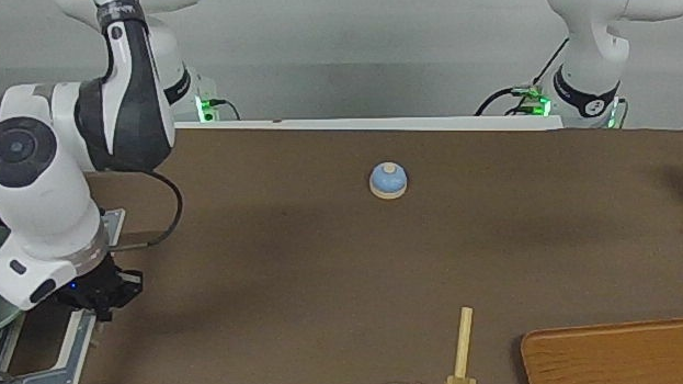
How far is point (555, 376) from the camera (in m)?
0.95
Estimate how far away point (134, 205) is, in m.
1.13
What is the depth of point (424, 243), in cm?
110.0
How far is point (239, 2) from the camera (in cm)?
170.9
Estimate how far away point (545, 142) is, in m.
1.24
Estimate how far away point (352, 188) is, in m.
1.17
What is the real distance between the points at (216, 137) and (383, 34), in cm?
77.6
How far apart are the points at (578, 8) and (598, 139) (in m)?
0.23
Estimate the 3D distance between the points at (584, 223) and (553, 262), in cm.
10.3
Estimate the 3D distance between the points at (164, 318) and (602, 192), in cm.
75.2
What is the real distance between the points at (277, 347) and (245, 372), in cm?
5.9
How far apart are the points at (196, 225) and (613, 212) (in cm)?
69.5
